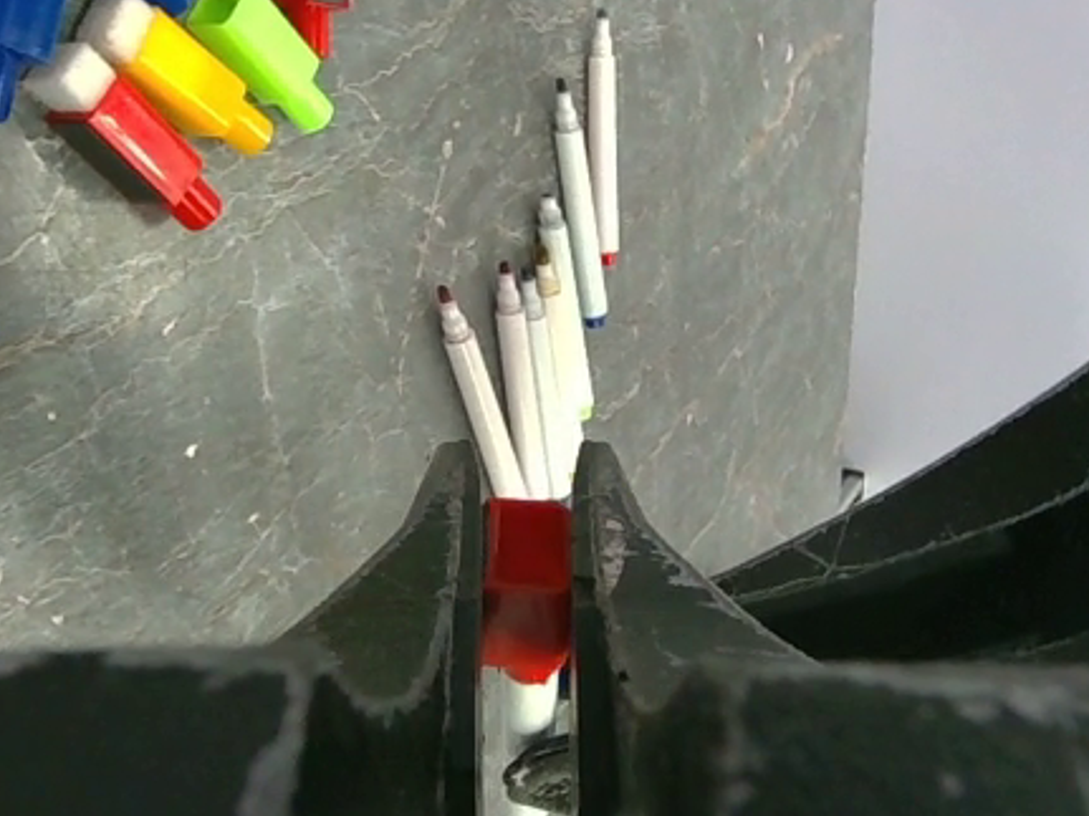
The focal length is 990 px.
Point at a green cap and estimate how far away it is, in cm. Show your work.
Location: (236, 16)
Edges: (242, 78), (293, 29)
Size in pixels = sqrt((293 - 242)^2 + (78 - 29)^2) = 71 px
Real size ≈ 1.4 cm
Distance = focal length * real size / size in pixels = 990 * 1.4 / 71 = 19.5 cm
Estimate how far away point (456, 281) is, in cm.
28.1
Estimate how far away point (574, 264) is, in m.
0.334
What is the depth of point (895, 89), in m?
0.705
